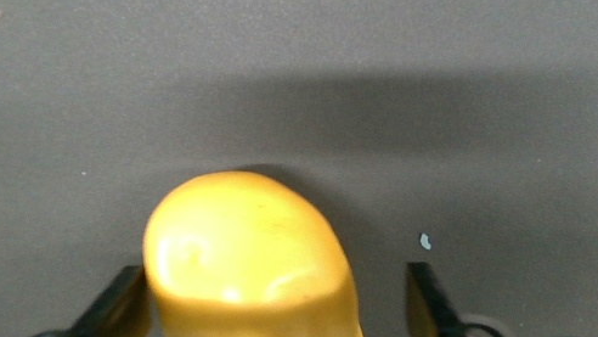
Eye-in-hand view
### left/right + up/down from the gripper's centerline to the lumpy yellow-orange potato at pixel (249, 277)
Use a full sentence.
Pointing the fingers straight at the lumpy yellow-orange potato at pixel (249, 277) calls for a shift of 5 millimeters to the left and 25 millimeters up.

